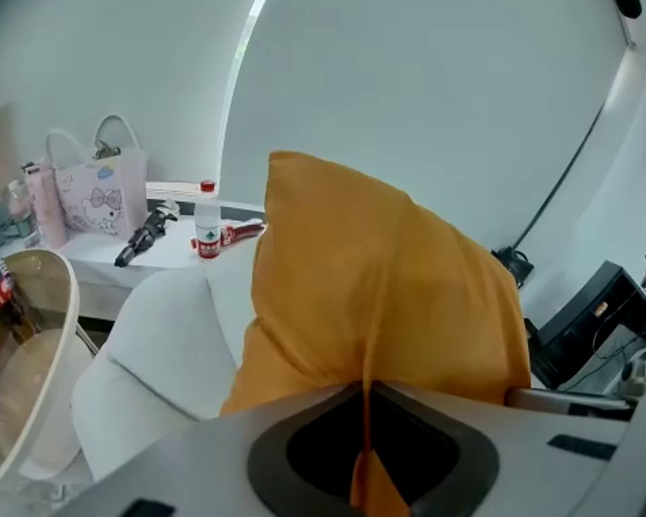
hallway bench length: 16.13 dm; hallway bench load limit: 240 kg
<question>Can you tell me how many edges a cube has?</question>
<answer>A cube has 12 edges.</answer>
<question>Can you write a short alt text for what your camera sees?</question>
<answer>An orange cushion sits in front of a robot's gripper, with white seating, a tote bag and bottles behind it.</answer>
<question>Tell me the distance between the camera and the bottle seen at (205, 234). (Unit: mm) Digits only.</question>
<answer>482</answer>
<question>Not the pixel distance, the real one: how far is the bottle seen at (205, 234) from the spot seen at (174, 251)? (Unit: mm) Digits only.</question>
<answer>157</answer>
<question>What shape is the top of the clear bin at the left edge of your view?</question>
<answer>Rounded, like a circle</answer>
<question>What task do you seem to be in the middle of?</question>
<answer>Handling an orange cushion</answer>
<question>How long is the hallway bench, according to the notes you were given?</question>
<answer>The hallway bench is 16.13 dm long.</answer>
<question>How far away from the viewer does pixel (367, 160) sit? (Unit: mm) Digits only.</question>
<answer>630</answer>
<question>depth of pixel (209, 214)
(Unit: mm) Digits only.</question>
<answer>467</answer>
